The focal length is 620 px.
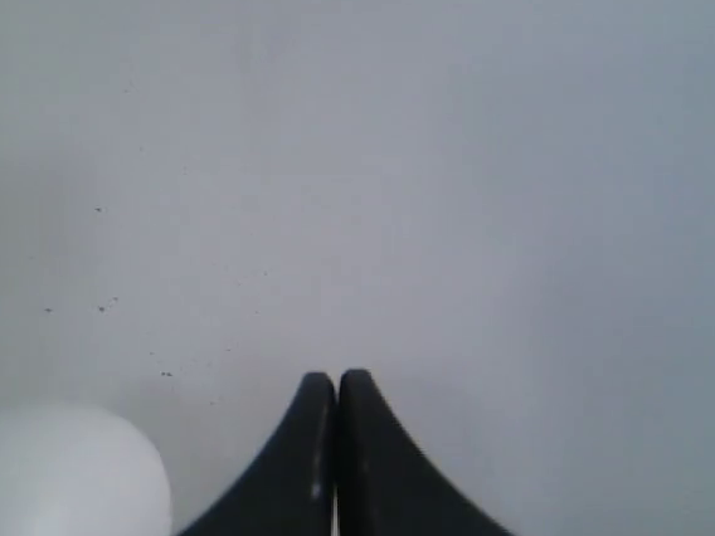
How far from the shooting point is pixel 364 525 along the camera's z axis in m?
0.070

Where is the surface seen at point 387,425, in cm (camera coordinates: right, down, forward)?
(0.4, 2.4, 9.4)

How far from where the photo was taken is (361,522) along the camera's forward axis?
0.072 meters

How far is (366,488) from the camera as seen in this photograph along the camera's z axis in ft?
0.255

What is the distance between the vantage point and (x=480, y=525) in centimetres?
7.0

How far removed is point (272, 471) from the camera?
81 millimetres

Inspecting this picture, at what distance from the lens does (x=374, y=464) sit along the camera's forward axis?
0.083 metres

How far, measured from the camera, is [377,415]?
3.84 inches

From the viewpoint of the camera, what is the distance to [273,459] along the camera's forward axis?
0.084 metres

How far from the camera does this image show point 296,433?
0.091m
